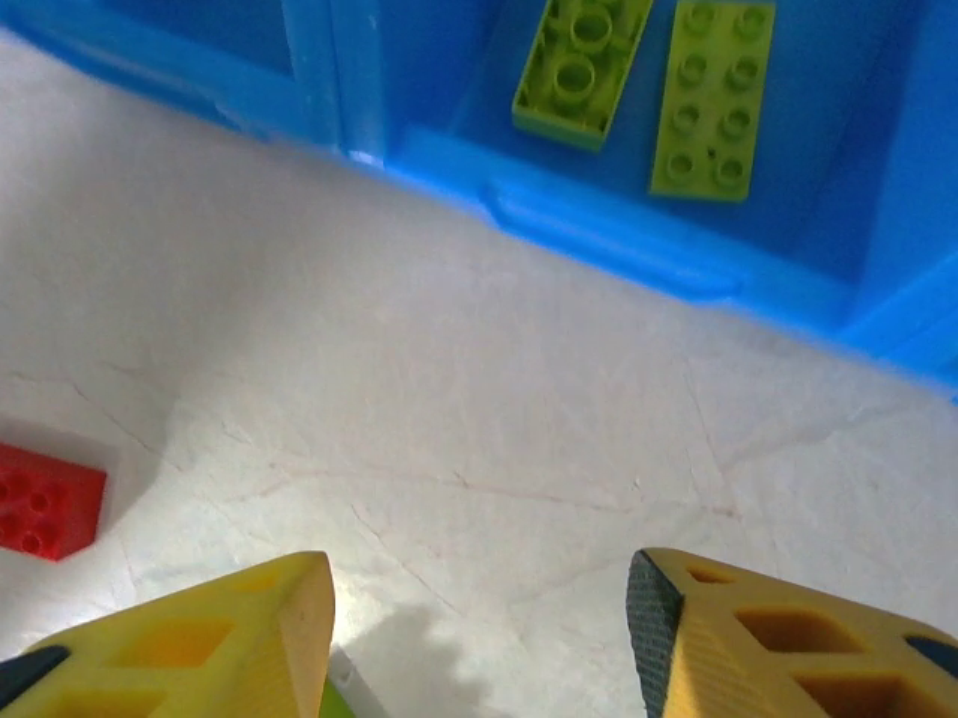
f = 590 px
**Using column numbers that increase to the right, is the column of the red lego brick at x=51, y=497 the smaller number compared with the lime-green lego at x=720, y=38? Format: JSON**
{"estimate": "yes"}

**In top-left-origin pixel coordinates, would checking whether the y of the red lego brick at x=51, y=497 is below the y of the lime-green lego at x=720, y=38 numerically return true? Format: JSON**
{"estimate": "no"}

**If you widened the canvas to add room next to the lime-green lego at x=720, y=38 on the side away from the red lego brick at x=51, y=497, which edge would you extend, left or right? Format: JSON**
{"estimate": "right"}

